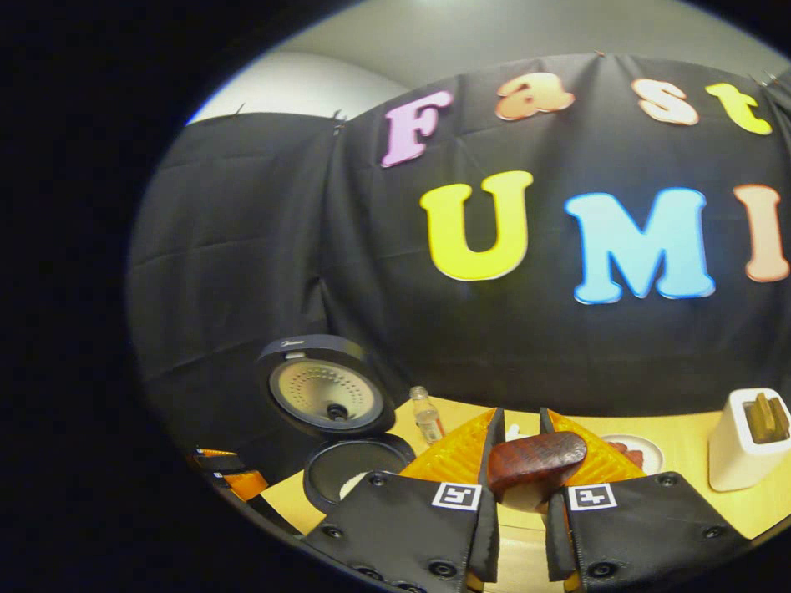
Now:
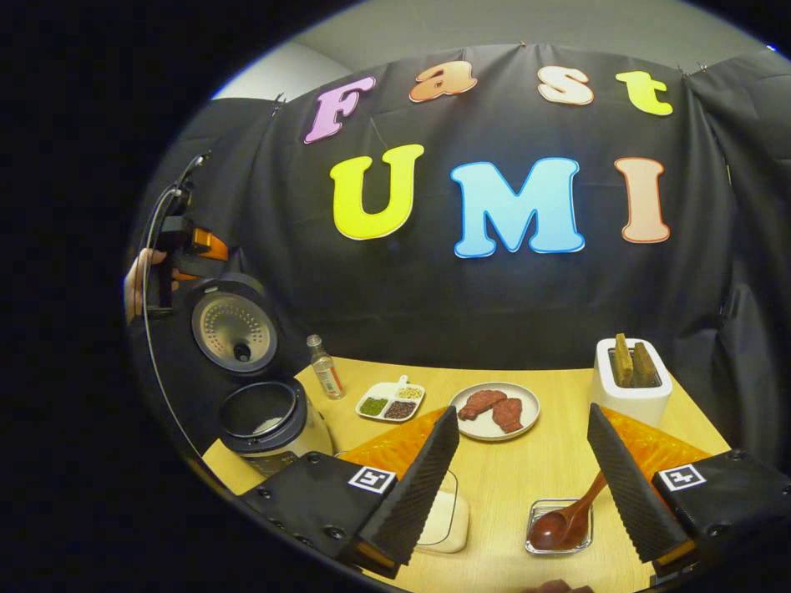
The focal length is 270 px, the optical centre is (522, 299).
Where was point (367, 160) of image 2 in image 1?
[464, 189]
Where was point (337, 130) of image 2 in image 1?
[419, 152]
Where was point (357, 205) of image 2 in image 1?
[459, 241]
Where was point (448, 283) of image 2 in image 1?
[566, 329]
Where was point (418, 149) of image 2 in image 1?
[525, 176]
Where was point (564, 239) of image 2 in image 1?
[694, 282]
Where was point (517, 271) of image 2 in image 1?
[642, 317]
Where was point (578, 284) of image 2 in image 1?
[705, 328]
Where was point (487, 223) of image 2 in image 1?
[611, 265]
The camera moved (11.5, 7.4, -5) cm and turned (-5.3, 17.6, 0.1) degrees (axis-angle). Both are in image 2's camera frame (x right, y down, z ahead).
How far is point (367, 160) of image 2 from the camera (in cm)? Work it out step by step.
Same point in image 1: (464, 189)
Lens distortion: too large to triangulate
Depth by eye ~ 62.9 cm
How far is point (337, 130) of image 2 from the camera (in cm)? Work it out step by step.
Same point in image 1: (419, 152)
Lens distortion: too large to triangulate
Depth by eye ~ 59.9 cm
